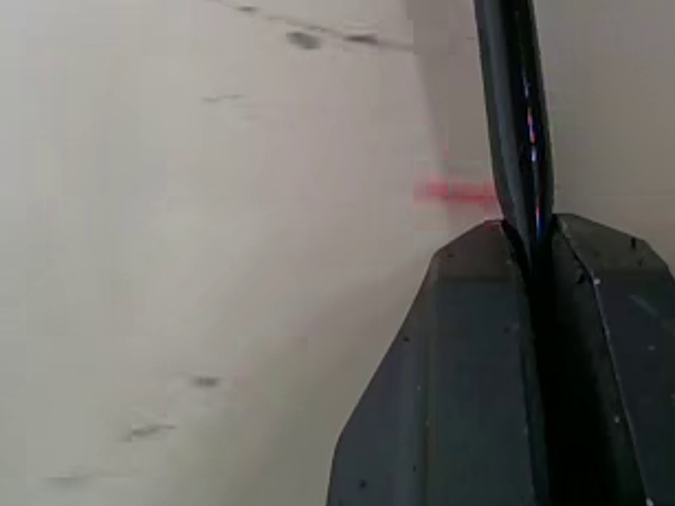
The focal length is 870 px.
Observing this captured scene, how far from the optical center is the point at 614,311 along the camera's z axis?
0.071 meters

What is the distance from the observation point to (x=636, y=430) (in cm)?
6.1

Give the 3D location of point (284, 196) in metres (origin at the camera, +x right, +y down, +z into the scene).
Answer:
(-0.007, -0.007, 0.113)

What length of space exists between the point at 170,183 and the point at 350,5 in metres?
0.037

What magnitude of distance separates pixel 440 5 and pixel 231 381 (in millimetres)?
61

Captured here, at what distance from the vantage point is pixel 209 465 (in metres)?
0.100

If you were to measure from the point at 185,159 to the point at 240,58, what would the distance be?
0.057ft

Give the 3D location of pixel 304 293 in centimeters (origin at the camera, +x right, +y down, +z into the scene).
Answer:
(-0.4, 0.5, 10.8)

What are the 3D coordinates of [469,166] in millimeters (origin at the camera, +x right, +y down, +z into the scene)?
(18, -12, 113)

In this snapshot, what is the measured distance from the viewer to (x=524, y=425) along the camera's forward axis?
6.3 cm

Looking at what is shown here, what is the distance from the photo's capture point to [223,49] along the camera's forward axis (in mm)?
123

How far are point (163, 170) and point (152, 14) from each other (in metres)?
0.026

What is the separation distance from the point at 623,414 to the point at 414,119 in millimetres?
63

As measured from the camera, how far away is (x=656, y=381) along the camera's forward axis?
0.064m

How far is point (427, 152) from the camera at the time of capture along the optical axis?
11.5 cm

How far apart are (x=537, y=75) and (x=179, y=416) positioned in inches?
2.23

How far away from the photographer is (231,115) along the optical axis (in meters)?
0.119

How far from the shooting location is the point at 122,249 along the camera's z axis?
4.40 inches
